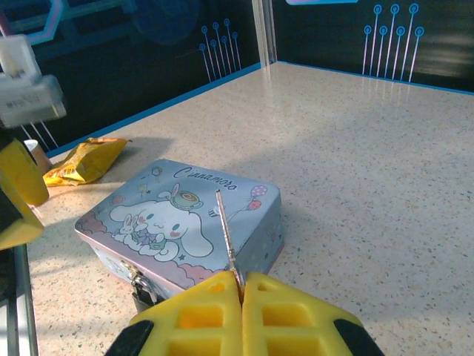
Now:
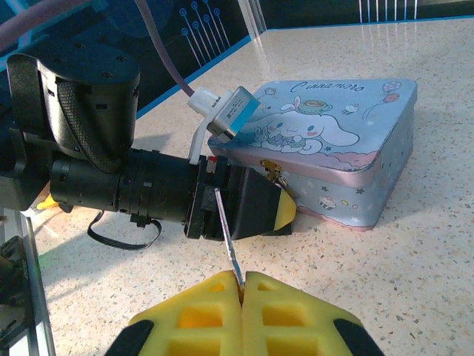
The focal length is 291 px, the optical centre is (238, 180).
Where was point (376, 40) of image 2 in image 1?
[374, 93]
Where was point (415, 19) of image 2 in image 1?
[409, 82]
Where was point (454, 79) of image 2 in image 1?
[433, 142]
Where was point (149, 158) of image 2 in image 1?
moved
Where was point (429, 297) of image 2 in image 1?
[386, 322]
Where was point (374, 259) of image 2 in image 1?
[344, 283]
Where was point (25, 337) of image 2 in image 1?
[4, 306]
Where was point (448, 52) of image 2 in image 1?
[432, 117]
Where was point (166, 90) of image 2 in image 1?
[173, 96]
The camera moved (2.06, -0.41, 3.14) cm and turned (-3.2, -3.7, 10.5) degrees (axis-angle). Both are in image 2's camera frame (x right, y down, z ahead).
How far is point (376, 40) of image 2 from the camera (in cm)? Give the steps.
In image 1: (374, 93)
Lens distortion: small
With the camera's turn undone = (374, 93) rotated by (3.2, 3.7, -10.5) degrees = (380, 45)
Shift in y = 45 − 40 = 5 px, too small to triangulate
Depth ≈ 50.9 cm
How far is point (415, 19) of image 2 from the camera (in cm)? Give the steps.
In image 1: (409, 82)
Lens distortion: small
With the camera's turn undone = (409, 82) rotated by (3.2, 3.7, -10.5) degrees = (416, 26)
Shift in y = 26 − 19 = 7 px, too small to triangulate
Depth ≈ 53.5 cm
